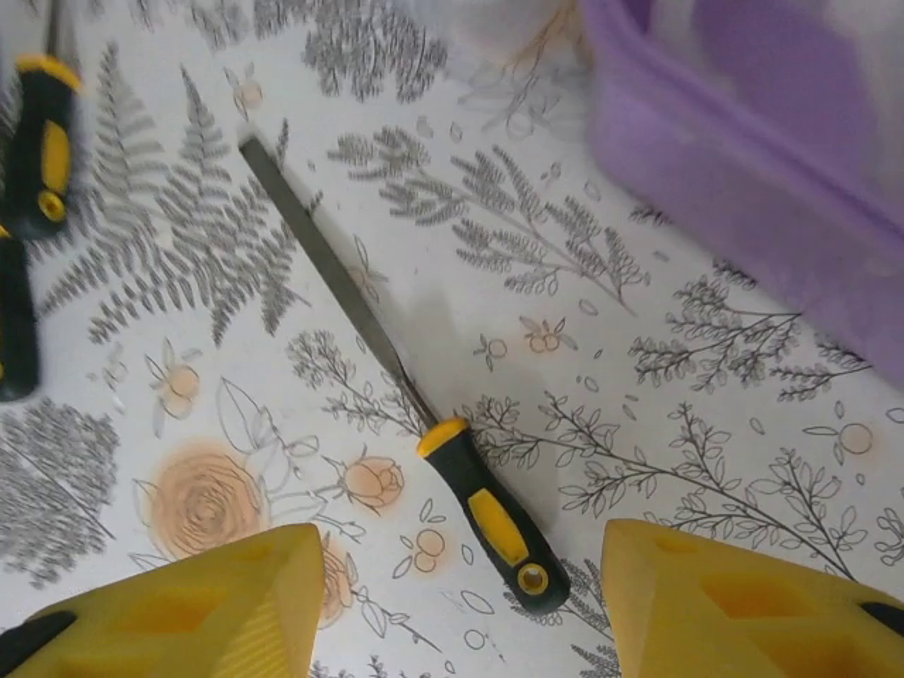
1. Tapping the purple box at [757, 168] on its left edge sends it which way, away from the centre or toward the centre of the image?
Away from the centre.
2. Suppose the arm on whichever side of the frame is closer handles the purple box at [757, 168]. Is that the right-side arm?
Yes.
